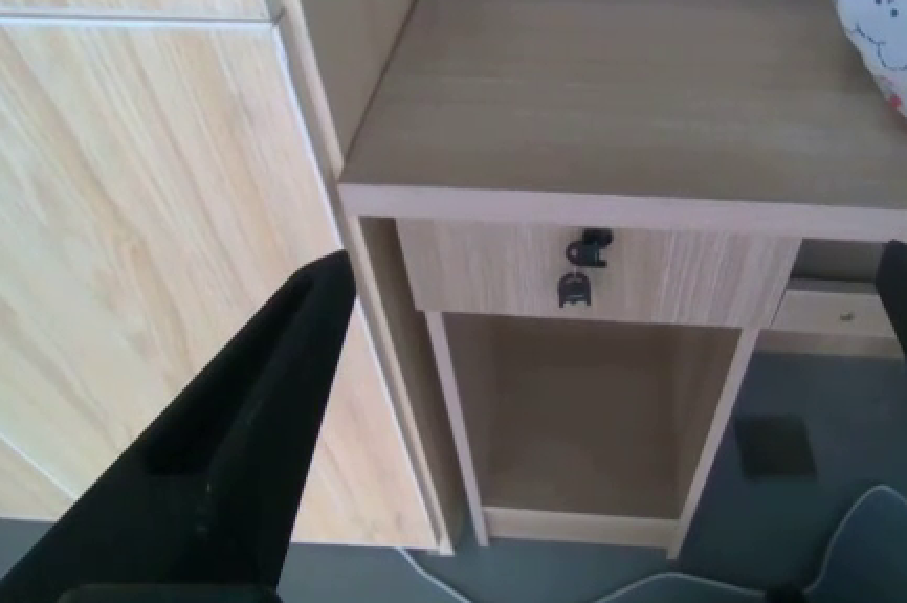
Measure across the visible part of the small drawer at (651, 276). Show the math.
True size ≈ 29.0 cm
Edges: (407, 265), (784, 282)
Size in pixels = √((784 - 407)² + (282 - 265)²) = 377 px
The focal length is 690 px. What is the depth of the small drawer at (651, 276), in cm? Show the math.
Distance from the camera = focal length · true size / size in pixels = 690 · 29.0 / 377 = 53.1 cm
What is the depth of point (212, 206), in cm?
48.5
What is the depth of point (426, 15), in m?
0.61
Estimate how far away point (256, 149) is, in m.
0.44
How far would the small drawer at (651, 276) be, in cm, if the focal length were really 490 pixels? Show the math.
Distance from the camera = focal length · true size / size in pixels = 490 · 29.0 / 377 = 37.7 cm
